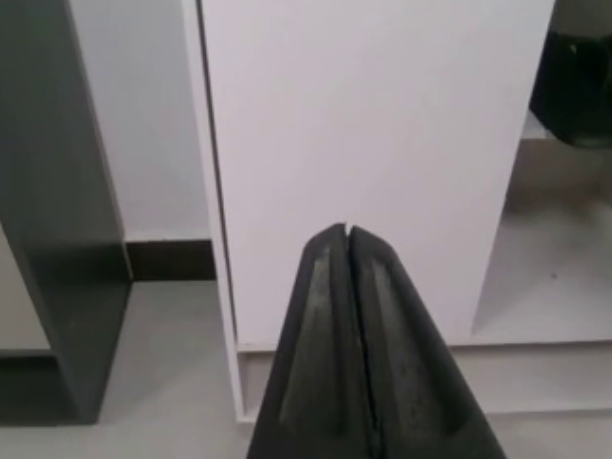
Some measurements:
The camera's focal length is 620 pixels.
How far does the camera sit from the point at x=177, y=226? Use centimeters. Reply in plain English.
The depth of the point at x=177, y=226 is 85.7 cm.
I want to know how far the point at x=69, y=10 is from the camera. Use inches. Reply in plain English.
The z-distance from the camera to the point at x=69, y=10 is 26.9 in.
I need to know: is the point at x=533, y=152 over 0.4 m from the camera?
yes
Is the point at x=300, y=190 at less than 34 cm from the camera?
no
